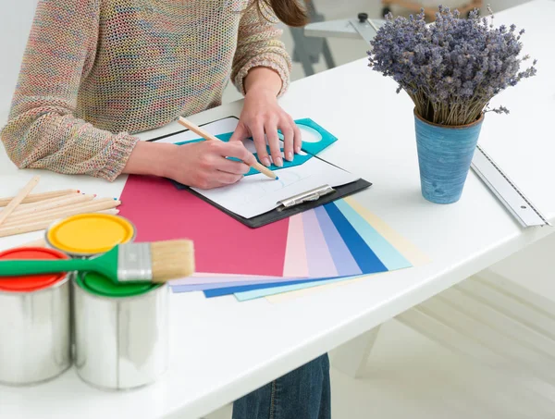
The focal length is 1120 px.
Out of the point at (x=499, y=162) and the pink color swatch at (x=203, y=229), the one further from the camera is the point at (x=499, y=162).
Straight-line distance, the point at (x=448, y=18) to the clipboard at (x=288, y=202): 0.35 m.
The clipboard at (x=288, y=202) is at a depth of 1.65 m.
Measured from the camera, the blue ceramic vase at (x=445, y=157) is 1.65 m away.
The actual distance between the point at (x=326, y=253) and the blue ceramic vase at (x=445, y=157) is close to 0.25 m.
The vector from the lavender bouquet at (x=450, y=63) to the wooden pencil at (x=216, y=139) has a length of 0.38 m.
